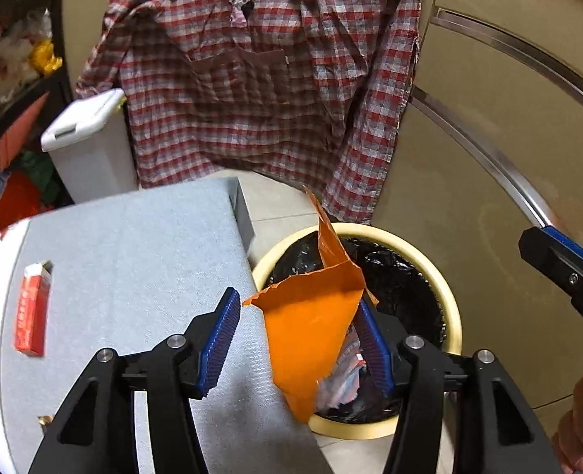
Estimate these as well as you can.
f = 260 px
Operator: In this image, is the round yellow-rimmed bin seen at x=452, y=302 over 100 millimeters away from the camera?
1: No
2: Yes
Robot: 2
Operator: In this image, is the plaid shirt seen at x=263, y=74 over 300 millimeters away from the camera?
1: Yes
2: No
Robot: 1
Operator: In this image, is the grey table seen at x=130, y=257 over 530 millimeters away from the camera?
1: No
2: Yes
Robot: 1
Operator: In this image, is the white lidded bin seen at x=89, y=145 over 290 millimeters away from the camera?
1: No
2: Yes
Robot: 2
Operator: In this image, is the spot at x=228, y=160 over 600 millimeters away from the camera?
1: Yes
2: No
Robot: 1
Operator: In this image, is the spot at x=176, y=206 over 700 millimeters away from the camera?
1: Yes
2: No
Robot: 2
Operator: Quick one: depth of the spot at x=154, y=41?
1: 264 millimeters
2: 782 millimeters
3: 1345 millimeters
4: 455 millimeters
Robot: 4
Operator: Camera-wise, the spot at x=473, y=359 or the spot at x=399, y=107, which is closer?
1: the spot at x=473, y=359
2: the spot at x=399, y=107
Robot: 1
